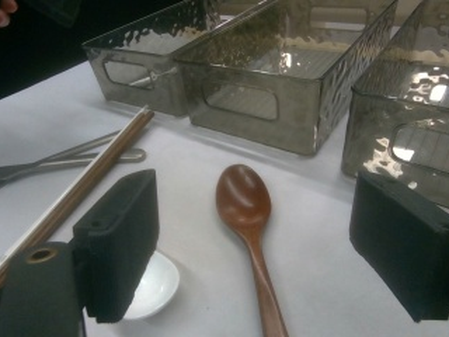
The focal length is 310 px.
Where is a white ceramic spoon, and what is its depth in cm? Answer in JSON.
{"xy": [156, 285], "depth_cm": 19.8}
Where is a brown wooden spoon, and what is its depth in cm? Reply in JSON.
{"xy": [243, 197], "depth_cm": 22.7}
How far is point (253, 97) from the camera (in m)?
0.304
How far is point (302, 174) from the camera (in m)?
0.266
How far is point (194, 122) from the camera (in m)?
0.344
